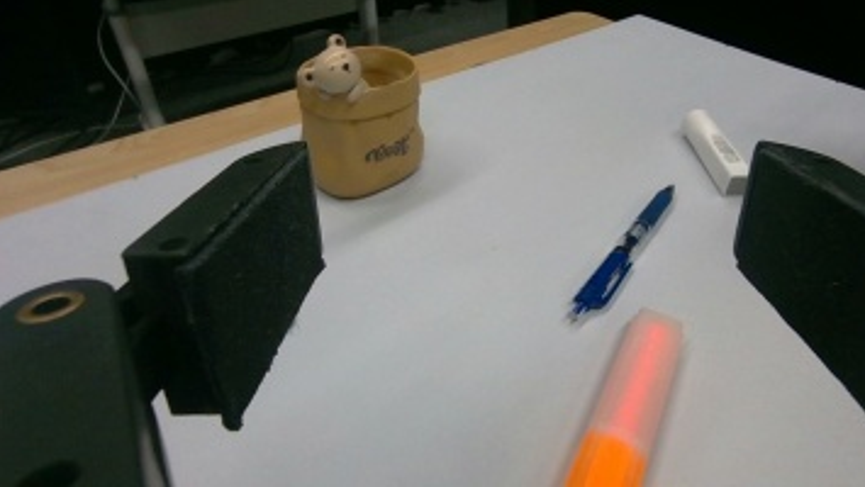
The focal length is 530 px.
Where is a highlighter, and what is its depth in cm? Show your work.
Pixel: (612, 458)
Endpoints: (601, 395), (660, 417)
Apparent size = √((660 - 601)² + (417 - 395)²) = 63 px
Physical size ≈ 2.6 cm
Distance from the camera = focal length × physical size / apparent size = 530 × 2.6 / 63 = 21.9 cm
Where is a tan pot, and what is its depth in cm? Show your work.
Pixel: (364, 137)
Endpoints: (302, 128), (418, 114)
Apparent size = √((418 - 302)² + (128 - 114)²) = 117 px
Physical size ≈ 7.5 cm
Distance from the camera = focal length × physical size / apparent size = 530 × 7.5 / 117 = 34.0 cm
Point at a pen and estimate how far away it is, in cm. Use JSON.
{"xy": [598, 290], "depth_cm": 29.3}
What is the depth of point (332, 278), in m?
0.298
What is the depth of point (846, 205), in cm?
7.7
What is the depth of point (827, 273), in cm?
8.2
